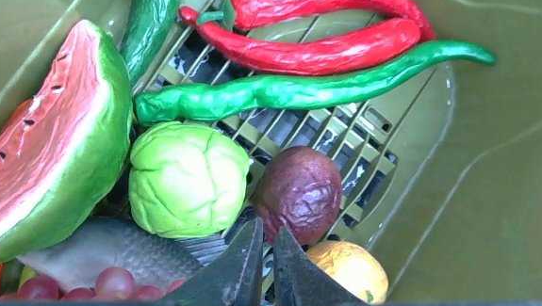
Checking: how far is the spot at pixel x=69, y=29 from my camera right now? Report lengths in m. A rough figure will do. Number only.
0.23
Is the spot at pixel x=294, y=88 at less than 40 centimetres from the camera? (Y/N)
Y
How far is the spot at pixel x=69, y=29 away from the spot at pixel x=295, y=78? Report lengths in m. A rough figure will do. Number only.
0.13
